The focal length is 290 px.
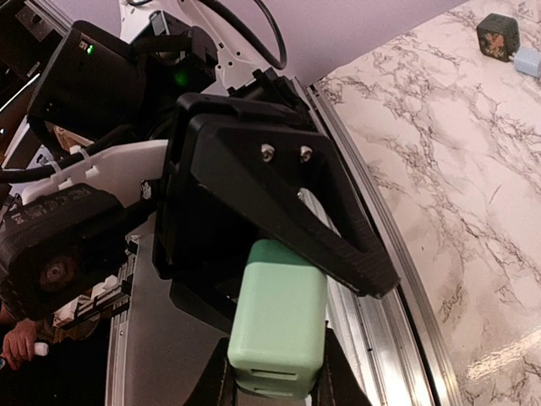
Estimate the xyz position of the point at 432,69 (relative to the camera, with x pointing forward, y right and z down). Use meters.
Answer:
(0.402, 0.284, -0.221)

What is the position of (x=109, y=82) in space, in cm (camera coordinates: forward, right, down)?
(13.6, -8.4, -6.5)

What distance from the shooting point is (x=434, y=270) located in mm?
261

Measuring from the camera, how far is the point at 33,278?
0.072m

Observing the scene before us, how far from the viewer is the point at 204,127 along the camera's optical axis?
9.8cm

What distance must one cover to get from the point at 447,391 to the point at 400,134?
32.9 cm

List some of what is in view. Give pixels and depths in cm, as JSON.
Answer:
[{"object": "plug", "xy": [279, 326], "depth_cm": 7.4}]

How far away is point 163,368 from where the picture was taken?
40.9cm

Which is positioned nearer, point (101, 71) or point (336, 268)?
point (336, 268)

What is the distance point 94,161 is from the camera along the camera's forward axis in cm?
10.3

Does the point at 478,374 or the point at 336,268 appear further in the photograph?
the point at 478,374

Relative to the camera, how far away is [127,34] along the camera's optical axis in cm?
22.5

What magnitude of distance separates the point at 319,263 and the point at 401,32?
0.656m

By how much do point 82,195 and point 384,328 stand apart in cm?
28.7

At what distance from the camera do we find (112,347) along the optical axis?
51.8cm

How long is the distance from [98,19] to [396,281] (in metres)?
0.695

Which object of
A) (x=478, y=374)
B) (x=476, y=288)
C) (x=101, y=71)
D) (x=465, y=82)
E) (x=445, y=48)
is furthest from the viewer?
(x=445, y=48)

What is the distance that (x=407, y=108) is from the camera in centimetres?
39.5
